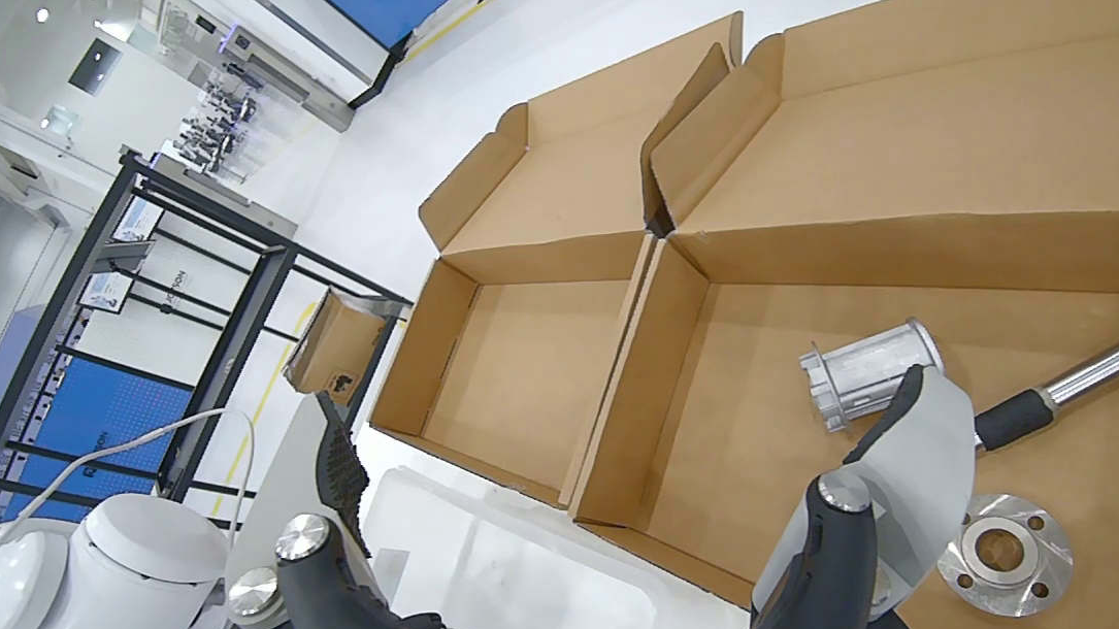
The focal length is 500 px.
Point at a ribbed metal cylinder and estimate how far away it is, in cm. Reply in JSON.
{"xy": [868, 369], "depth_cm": 25.8}
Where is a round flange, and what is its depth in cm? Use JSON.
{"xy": [1006, 554], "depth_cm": 21.4}
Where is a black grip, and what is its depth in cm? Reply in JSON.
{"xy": [1015, 420], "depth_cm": 23.2}
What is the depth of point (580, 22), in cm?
223.0
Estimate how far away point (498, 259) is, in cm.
53.4
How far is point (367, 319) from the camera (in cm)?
143.8
